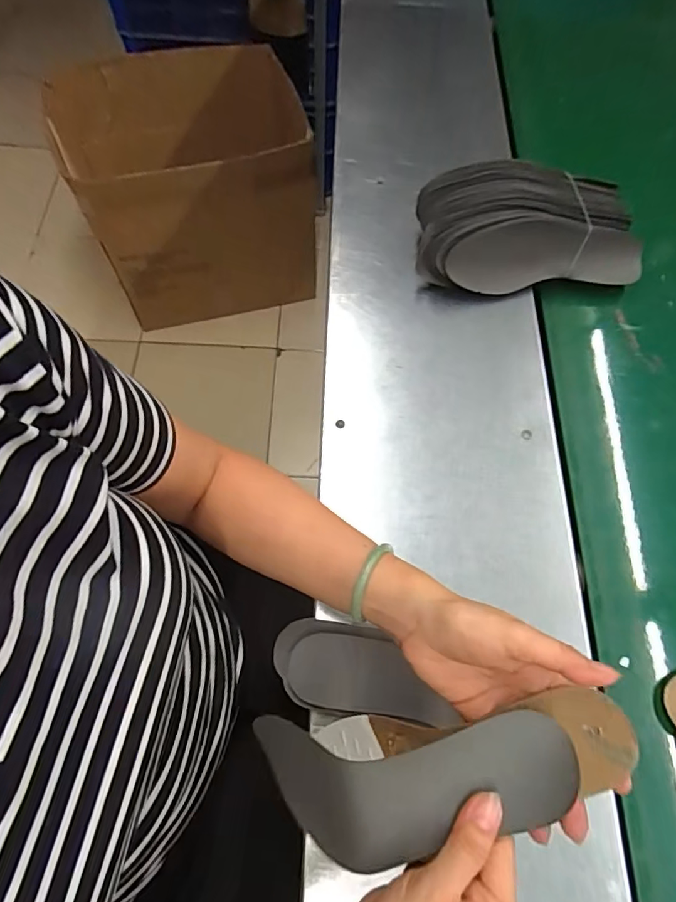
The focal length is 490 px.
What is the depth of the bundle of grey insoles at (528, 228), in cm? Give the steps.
Edge pixels: (417, 245), (641, 245)
Real size ≈ 26.6 cm
Size in the image = 641 - 417 = 224 px
Distance = focal length × real size / size in the image = 490 × 26.6 / 224 = 58.2 cm
